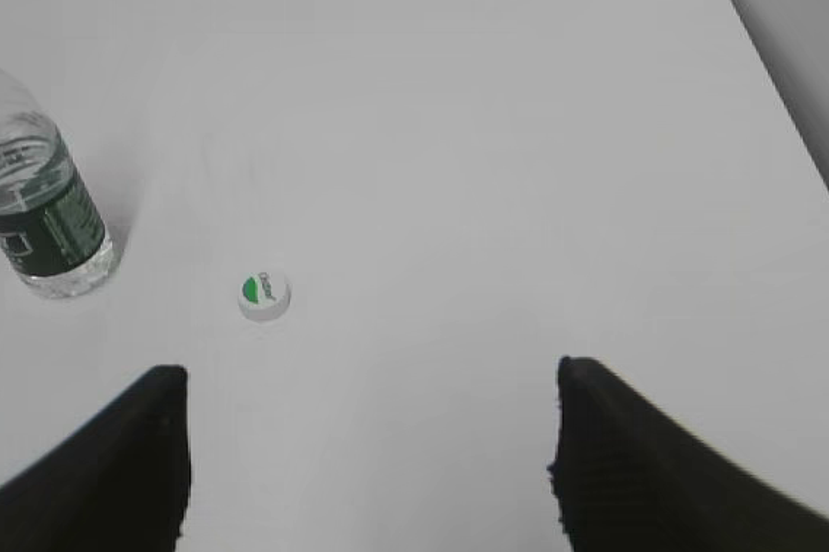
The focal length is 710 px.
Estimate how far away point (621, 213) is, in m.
0.476
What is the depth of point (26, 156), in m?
0.374
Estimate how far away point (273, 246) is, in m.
0.466
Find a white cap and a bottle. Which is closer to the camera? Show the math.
White cap: at (265, 289), depth ≈ 42.3 cm
Bottle: at (9, 160), depth ≈ 37.0 cm
Compare the depths: 37.0 < 42.3
Closer: bottle
